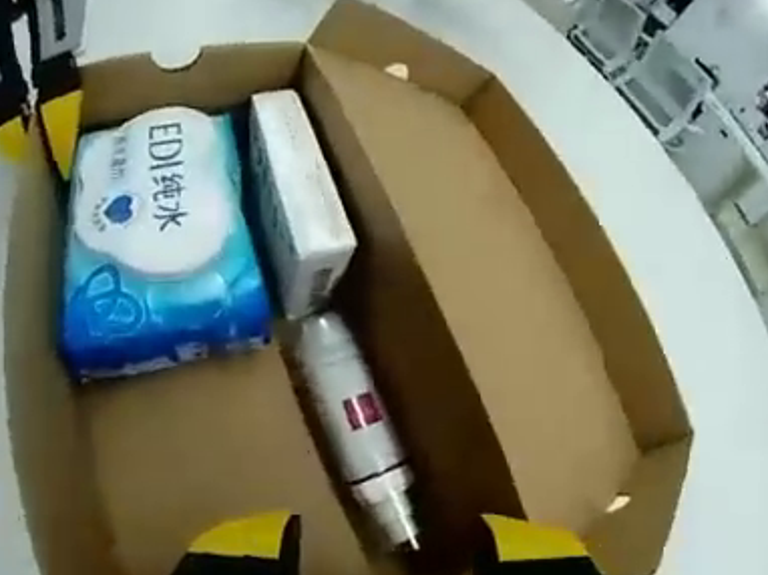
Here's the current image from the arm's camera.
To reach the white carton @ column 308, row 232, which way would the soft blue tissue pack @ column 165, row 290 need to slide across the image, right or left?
Right.

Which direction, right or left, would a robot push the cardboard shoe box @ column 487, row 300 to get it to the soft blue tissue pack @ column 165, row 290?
Left.

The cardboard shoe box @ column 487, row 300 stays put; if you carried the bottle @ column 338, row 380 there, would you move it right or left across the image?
Right.

